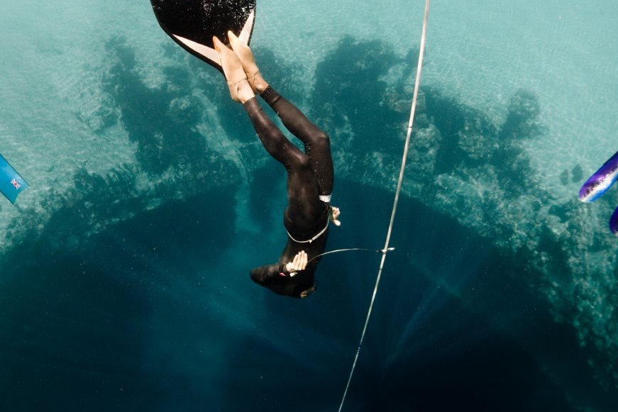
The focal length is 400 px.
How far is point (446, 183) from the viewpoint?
11.6 meters

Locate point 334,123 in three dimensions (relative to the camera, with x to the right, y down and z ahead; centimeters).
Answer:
(78, -267, 1268)

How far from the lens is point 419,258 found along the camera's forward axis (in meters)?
10.2

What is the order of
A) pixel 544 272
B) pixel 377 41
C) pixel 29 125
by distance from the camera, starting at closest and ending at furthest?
1. pixel 544 272
2. pixel 29 125
3. pixel 377 41

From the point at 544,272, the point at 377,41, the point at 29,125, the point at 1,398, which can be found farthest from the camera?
the point at 377,41

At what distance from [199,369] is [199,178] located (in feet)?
16.6

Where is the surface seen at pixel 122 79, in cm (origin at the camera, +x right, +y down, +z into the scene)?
(-705, -477, 1406)

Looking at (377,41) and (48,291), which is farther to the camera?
(377,41)

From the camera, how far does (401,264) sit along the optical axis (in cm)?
1003

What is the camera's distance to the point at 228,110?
42.1 feet

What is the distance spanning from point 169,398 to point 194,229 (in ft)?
12.8

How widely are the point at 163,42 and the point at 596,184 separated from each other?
50.1 feet

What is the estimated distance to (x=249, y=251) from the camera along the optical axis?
33.6ft

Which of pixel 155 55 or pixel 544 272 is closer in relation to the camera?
pixel 544 272

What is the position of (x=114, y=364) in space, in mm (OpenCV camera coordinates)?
(-4299, 3462, 8568)

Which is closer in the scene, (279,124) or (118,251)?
(118,251)

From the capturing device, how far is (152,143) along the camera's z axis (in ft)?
39.3

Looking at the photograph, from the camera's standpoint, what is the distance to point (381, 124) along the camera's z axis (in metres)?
12.8

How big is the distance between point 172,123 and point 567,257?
11.8 m

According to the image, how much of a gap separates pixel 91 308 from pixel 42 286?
4.82 feet

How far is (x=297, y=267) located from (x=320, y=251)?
56 centimetres

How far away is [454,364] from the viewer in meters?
9.14

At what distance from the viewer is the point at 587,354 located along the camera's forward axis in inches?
387
